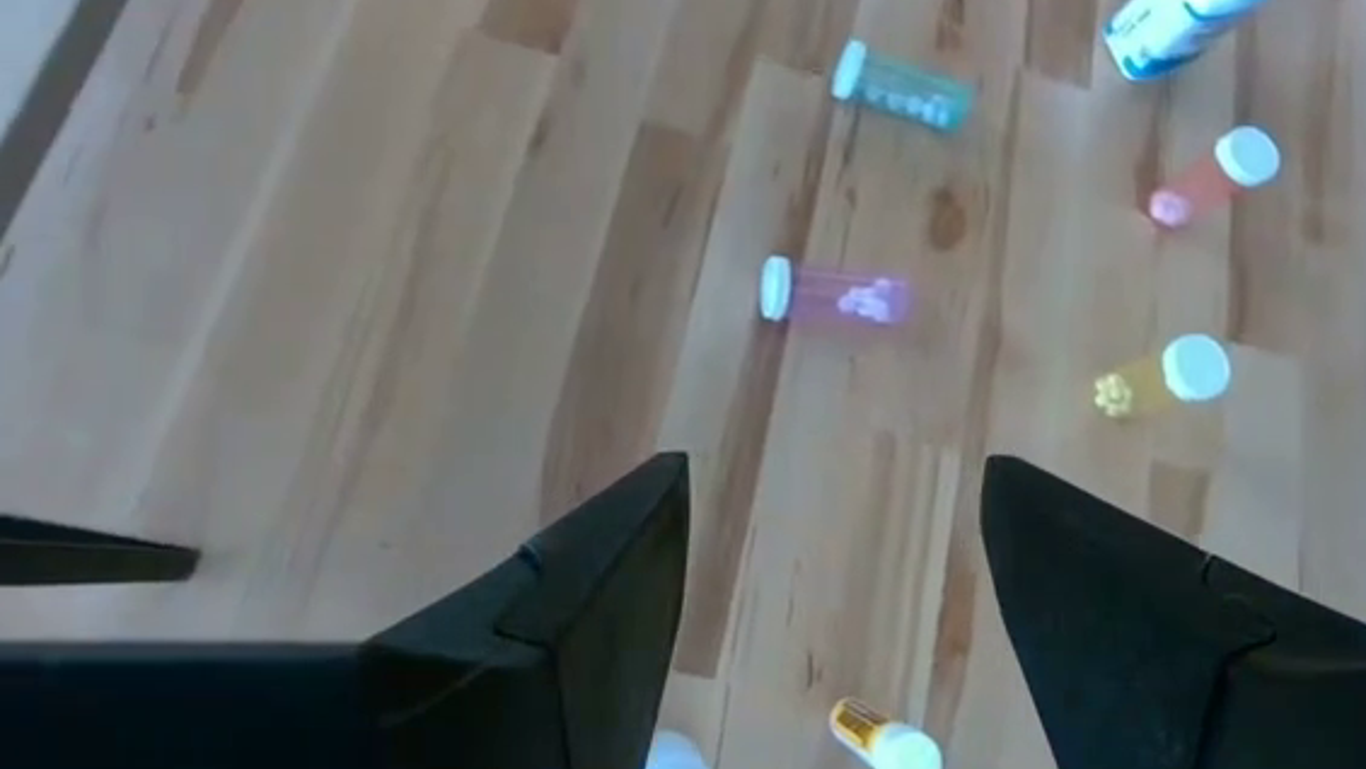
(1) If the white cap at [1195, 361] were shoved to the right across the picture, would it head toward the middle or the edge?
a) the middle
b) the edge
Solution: b
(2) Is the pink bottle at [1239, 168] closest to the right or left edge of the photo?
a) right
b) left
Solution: a
